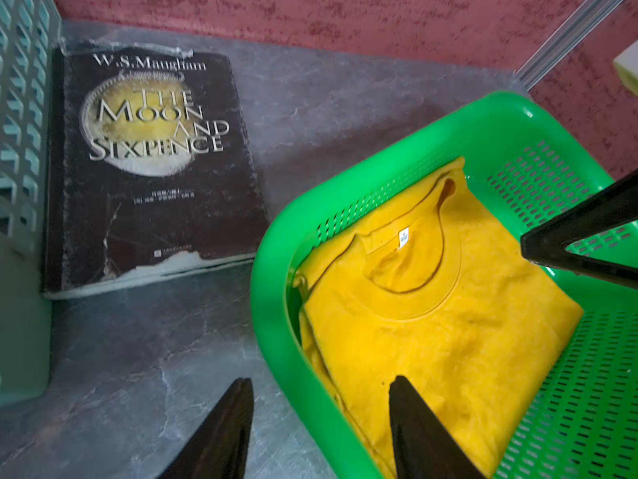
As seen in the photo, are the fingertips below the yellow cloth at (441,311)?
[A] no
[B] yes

B

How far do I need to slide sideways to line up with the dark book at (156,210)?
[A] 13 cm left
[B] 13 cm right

A

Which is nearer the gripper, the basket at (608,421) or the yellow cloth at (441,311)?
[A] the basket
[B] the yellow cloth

B

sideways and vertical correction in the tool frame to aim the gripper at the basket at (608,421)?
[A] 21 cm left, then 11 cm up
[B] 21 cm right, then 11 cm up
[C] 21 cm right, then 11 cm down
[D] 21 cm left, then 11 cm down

C

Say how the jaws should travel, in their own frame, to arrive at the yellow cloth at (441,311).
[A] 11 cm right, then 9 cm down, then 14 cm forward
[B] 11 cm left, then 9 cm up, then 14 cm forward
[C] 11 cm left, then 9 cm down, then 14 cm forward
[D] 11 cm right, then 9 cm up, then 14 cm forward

A

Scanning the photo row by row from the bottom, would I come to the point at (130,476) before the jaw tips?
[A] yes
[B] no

A

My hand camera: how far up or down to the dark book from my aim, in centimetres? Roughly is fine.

1 cm up

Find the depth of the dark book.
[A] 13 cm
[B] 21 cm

B

